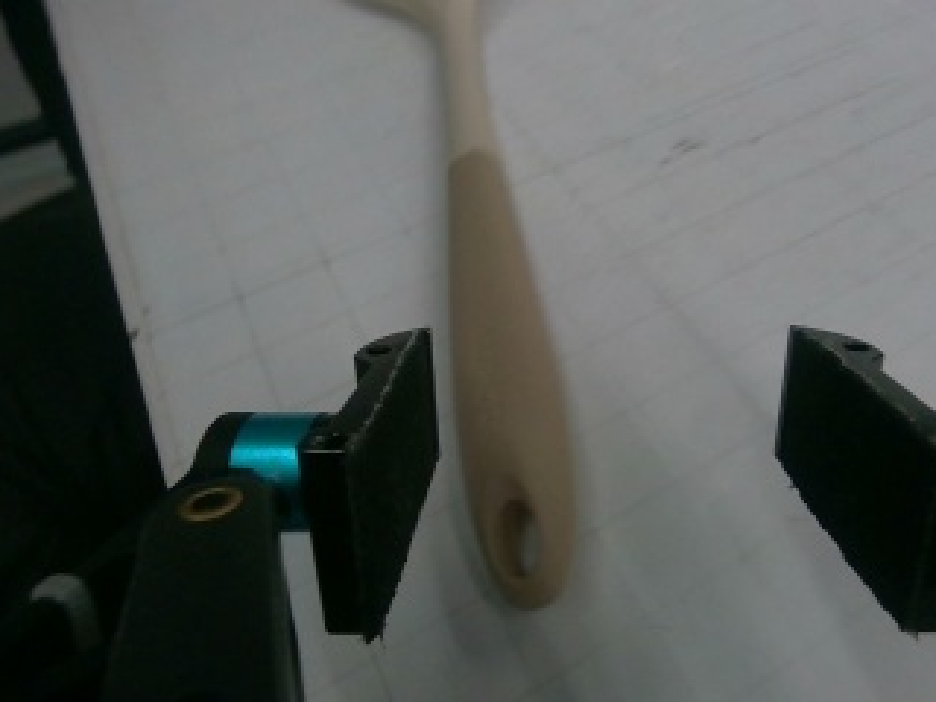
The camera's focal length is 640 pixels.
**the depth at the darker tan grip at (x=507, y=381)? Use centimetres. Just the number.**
14.5

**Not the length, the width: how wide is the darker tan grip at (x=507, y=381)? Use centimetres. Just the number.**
2.4

